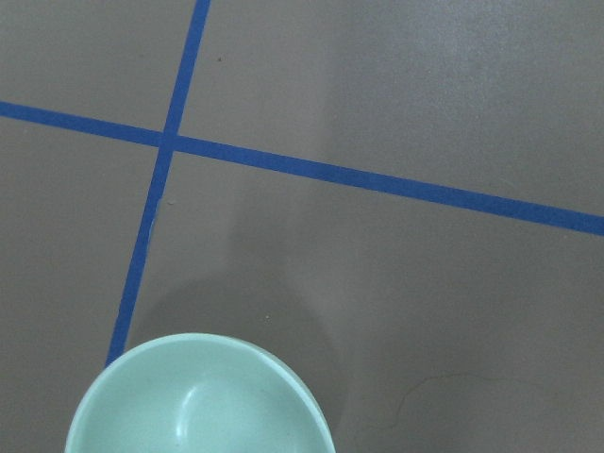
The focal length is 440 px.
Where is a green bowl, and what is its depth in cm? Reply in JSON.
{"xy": [187, 392], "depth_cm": 25.2}
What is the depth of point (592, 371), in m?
0.225
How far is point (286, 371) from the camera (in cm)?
20.2
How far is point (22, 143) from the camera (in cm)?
29.4
